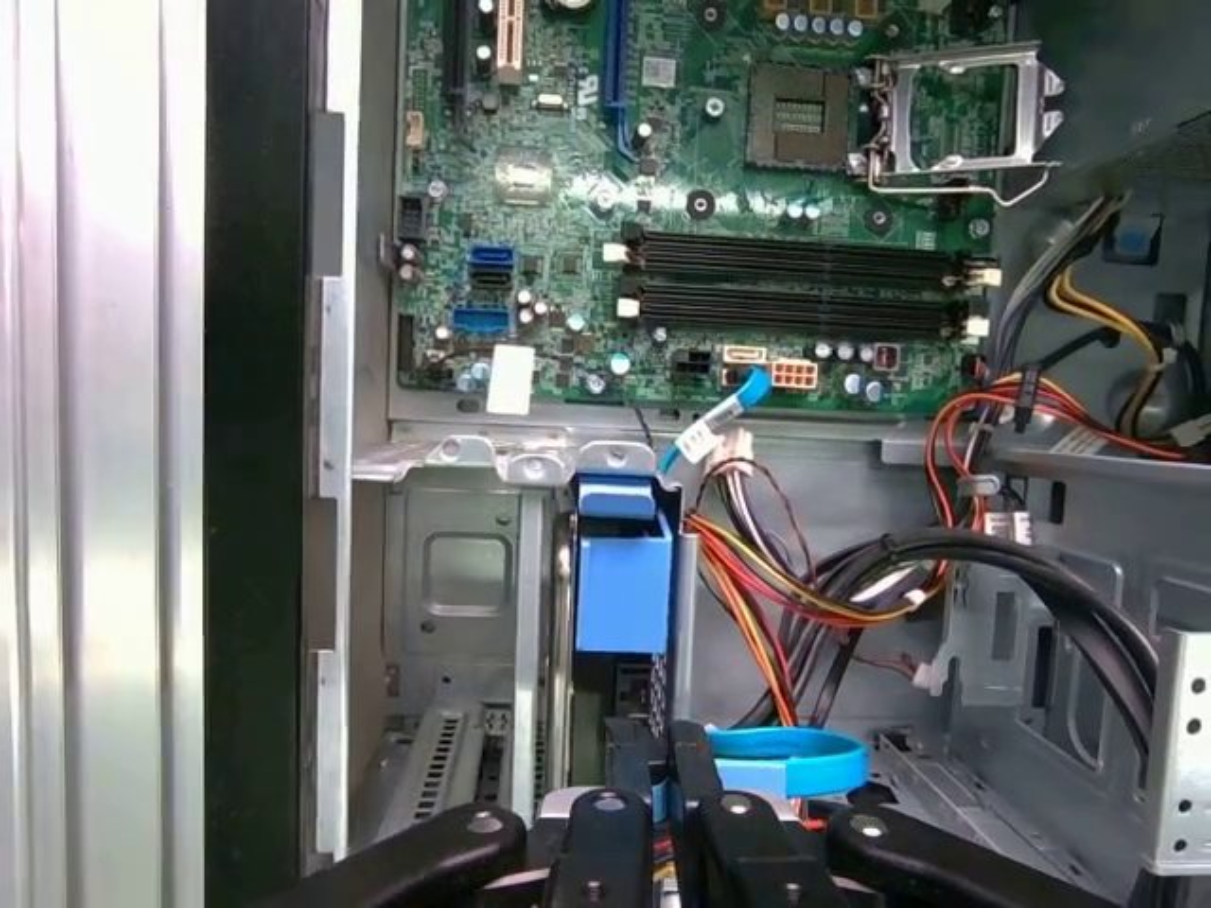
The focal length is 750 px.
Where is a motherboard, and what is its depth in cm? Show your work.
Location: (640, 203)
Edges: (398, 189), (992, 209)
Size in the image = √((992 − 398)² + (209 − 189)²) = 594 px
True size ≈ 24.3 cm
Depth = focal length × true size / size in the image = 750 × 24.3 / 594 = 30.7 cm
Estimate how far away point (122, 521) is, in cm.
31.3
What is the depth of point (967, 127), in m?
0.31
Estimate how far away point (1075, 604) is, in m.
0.23
